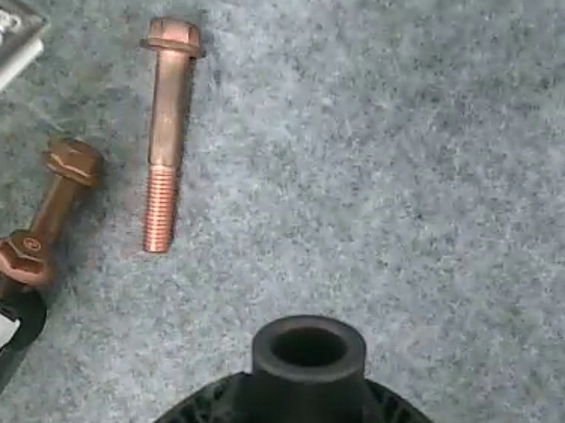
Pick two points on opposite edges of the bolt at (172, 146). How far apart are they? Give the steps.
True span: about 6.5 cm
Opposite edges: (171, 20), (174, 223)
Apparent span = sqrt((174 - 171)^2 + (223 - 20)^2) = 203 px
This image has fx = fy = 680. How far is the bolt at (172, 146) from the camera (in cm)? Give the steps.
Distance = focal length * true span / apparent span = 680 * 6.5 / 203 = 21.8 cm
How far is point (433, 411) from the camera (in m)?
0.234
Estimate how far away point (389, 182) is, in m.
0.227
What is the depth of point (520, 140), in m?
0.221
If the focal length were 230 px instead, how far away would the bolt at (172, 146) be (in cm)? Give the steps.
Distance = focal length * true span / apparent span = 230 * 6.5 / 203 = 7.4 cm
